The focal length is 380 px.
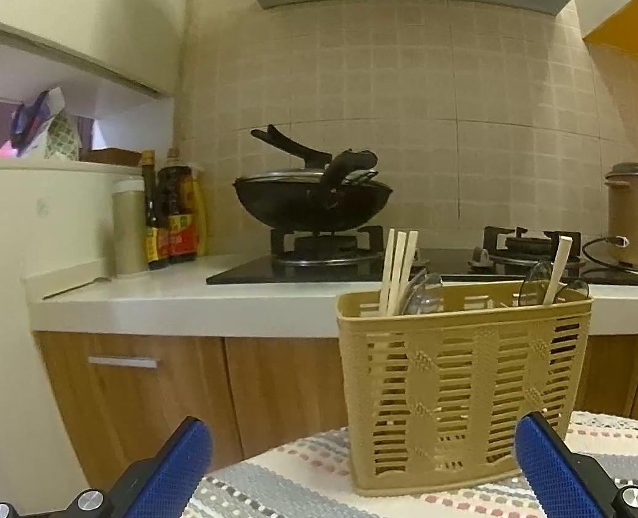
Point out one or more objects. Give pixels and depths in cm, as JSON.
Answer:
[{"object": "tan slotted utensil basket", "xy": [459, 383], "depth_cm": 22.3}, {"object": "lone wooden stick", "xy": [556, 270], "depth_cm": 20.3}]

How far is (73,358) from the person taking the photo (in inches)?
20.71

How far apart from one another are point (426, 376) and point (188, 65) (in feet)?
3.85

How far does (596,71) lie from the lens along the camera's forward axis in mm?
819

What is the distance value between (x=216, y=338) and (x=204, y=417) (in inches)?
5.21

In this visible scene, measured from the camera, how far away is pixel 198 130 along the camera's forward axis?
1052mm

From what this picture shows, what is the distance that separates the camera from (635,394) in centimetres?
38.4

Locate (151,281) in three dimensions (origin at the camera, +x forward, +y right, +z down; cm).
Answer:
(62.6, -29.7, 3.1)

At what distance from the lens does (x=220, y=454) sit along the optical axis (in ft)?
1.66

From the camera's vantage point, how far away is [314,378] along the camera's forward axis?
18.04 inches

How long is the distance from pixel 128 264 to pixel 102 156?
0.36 meters

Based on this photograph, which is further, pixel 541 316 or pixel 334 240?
pixel 334 240

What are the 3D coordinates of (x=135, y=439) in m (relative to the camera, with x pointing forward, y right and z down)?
(0.531, -0.319, 0.286)

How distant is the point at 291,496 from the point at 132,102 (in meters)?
1.16

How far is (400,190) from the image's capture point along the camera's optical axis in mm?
977

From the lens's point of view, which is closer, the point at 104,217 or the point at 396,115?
the point at 104,217

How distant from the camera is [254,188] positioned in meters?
0.65

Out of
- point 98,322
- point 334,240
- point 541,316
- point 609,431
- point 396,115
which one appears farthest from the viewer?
point 396,115
